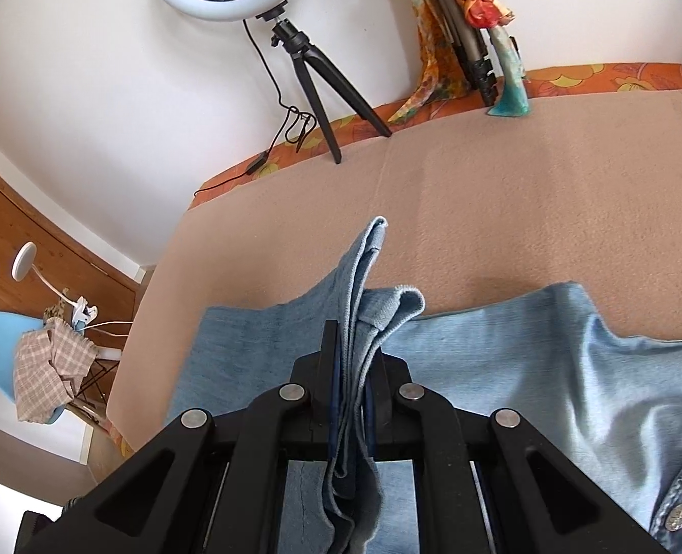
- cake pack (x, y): Cake pack not found.
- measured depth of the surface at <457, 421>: 0.066 metres.
